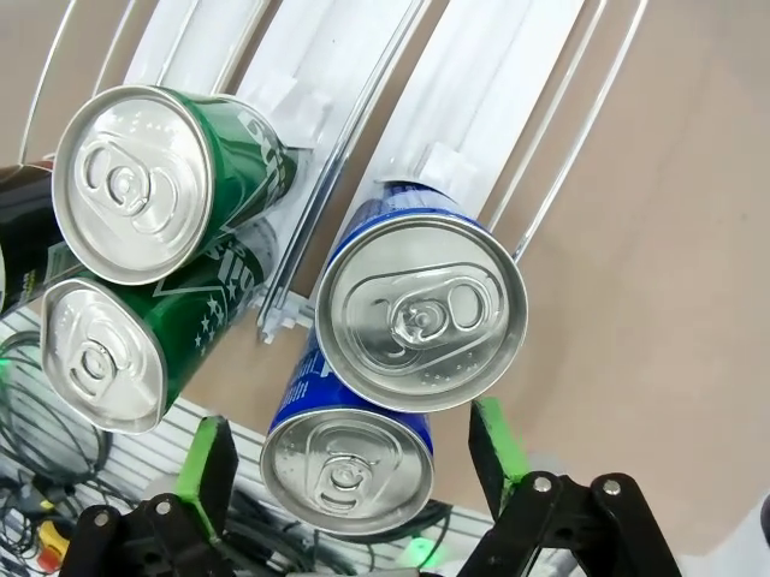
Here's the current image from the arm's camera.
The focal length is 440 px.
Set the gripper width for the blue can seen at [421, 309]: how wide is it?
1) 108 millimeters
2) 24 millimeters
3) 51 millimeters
3
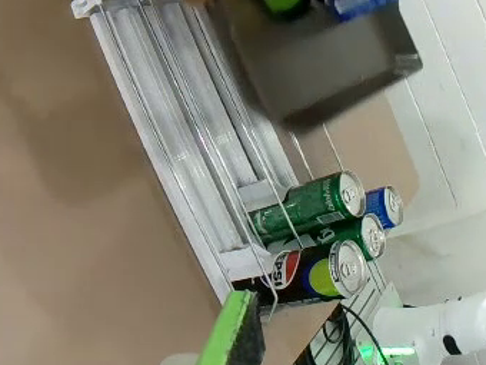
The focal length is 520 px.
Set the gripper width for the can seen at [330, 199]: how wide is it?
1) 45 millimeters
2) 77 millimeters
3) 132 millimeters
1
